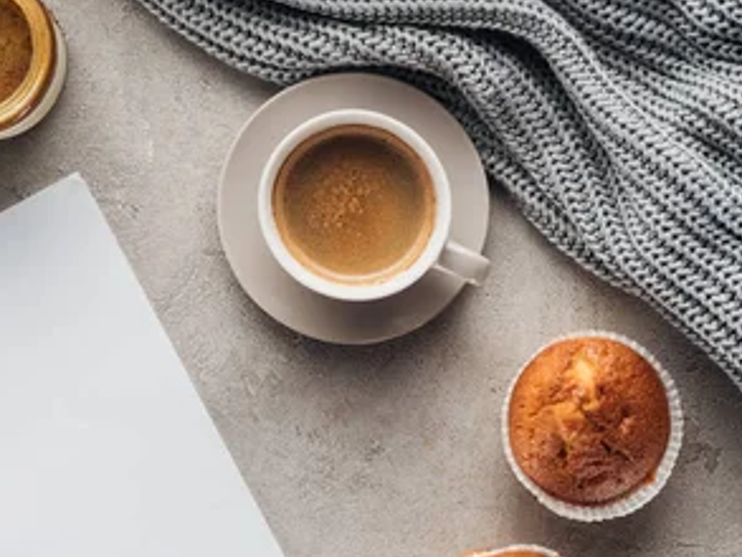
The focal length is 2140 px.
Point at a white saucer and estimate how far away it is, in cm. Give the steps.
Location: (274, 274)
Endpoints: (295, 330), (401, 82)
Size in the image = sqrt((401 - 295)^2 + (330 - 82)^2) = 270 px
Physical size: about 11.8 cm
Distance from the camera = focal length * physical size / size in the image = 2140 * 11.8 / 270 = 93.5 cm
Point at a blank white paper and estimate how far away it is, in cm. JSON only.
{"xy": [44, 459], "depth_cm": 95.3}
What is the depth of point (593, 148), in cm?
92.9
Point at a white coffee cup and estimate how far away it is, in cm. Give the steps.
Location: (424, 256)
Endpoints: (269, 158), (482, 277)
Size in the image = sqrt((482 - 269)^2 + (277 - 158)^2) = 244 px
Physical size: about 10.3 cm
Distance from the camera = focal length * physical size / size in the image = 2140 * 10.3 / 244 = 90.3 cm
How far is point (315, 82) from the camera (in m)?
0.931
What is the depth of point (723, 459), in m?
0.951
